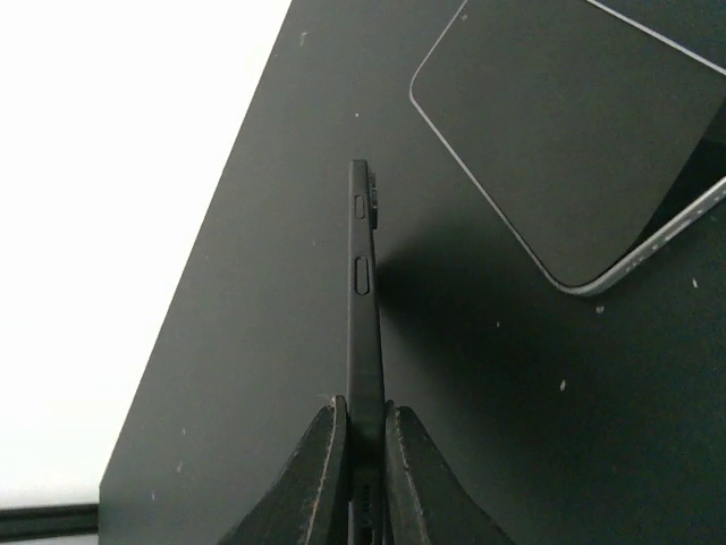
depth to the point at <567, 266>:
139 mm
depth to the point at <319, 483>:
65 mm
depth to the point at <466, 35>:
200 mm
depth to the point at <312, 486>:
65 mm
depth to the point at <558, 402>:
138 mm
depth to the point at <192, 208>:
491 mm
